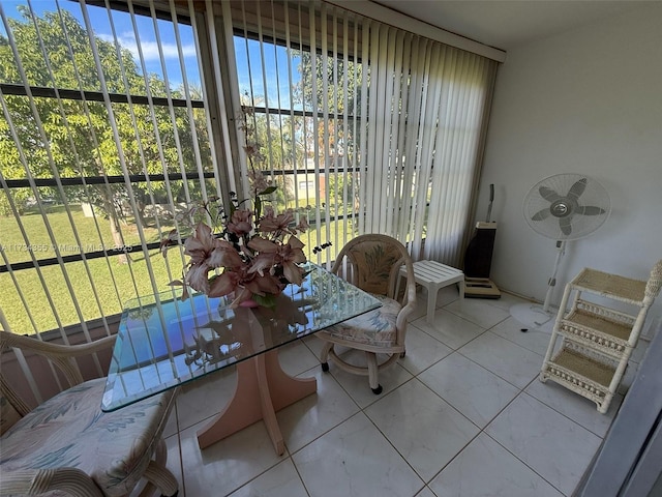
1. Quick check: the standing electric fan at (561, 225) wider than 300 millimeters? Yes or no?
yes
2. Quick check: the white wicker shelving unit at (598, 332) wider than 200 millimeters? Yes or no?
yes
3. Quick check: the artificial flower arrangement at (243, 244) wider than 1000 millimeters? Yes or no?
no
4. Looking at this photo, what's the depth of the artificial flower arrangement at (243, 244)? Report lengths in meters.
approximately 1.22 meters
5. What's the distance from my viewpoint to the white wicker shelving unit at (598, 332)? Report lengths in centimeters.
approximately 151 centimeters
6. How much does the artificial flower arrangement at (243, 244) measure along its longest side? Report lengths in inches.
approximately 29 inches
